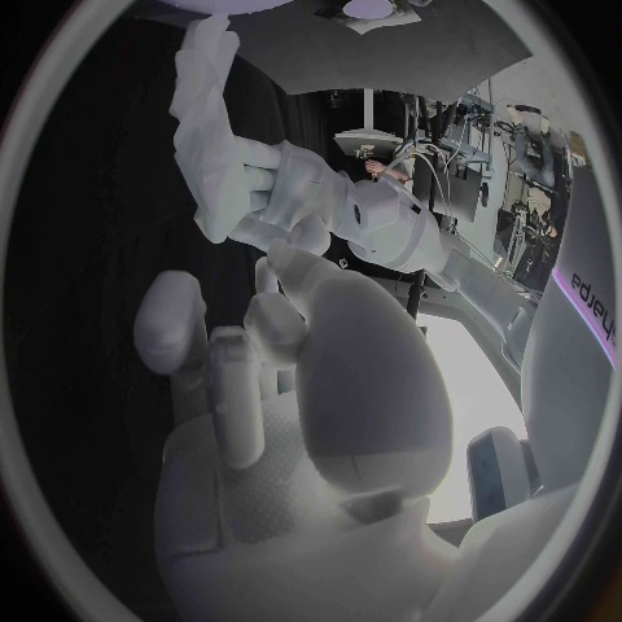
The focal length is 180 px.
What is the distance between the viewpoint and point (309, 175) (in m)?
0.171

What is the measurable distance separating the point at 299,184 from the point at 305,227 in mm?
43

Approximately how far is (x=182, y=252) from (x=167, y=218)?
0.401ft

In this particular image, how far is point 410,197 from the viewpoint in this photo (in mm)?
209

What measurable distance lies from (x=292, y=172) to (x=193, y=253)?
64.1 cm

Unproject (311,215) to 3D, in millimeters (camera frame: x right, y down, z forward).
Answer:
(6, -83, 181)

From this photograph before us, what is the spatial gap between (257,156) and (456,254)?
43.6 centimetres

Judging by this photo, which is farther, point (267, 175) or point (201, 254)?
point (201, 254)

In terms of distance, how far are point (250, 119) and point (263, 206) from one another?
0.974 meters

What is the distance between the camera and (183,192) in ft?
1.639

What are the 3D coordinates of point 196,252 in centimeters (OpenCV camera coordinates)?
(-45.9, -19.5, 63.1)

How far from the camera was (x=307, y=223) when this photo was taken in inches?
6.85

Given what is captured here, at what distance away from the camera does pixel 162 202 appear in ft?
1.412

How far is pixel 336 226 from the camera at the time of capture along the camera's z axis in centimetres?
21.1

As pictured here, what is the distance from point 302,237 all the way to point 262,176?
0.065 meters

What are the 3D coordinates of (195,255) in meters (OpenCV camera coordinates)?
(-0.462, -0.182, 0.628)

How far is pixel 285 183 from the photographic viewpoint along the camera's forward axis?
0.170 m

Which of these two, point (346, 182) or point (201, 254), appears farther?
point (201, 254)

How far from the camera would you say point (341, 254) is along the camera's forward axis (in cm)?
280.7

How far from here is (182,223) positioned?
0.530 meters
